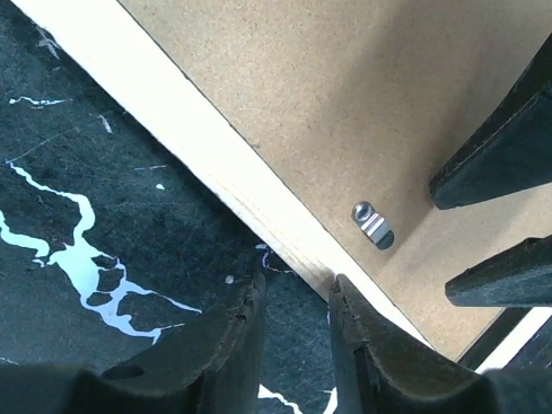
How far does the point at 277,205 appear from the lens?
5.49 inches

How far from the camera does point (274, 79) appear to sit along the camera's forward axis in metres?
0.128

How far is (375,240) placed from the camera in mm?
163

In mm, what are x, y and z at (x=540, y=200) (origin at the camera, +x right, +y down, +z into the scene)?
(108, -3, 193)

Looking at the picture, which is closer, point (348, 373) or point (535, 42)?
point (348, 373)

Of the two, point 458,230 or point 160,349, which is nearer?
point 160,349

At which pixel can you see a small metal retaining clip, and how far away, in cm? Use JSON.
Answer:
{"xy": [374, 223], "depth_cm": 16.0}

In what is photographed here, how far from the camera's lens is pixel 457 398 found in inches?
1.54

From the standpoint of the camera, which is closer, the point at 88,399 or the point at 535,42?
the point at 88,399

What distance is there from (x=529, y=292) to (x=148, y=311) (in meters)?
0.109

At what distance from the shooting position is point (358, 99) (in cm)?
14.1

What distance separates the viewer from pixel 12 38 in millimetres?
111

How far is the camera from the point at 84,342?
14.3 centimetres

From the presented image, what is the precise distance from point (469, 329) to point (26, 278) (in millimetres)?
171

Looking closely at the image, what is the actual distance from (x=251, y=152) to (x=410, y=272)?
0.081m

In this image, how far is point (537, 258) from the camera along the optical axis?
111 millimetres

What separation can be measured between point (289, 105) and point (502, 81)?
79mm

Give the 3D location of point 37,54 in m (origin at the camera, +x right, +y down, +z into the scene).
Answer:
(-0.054, -0.034, 0.113)
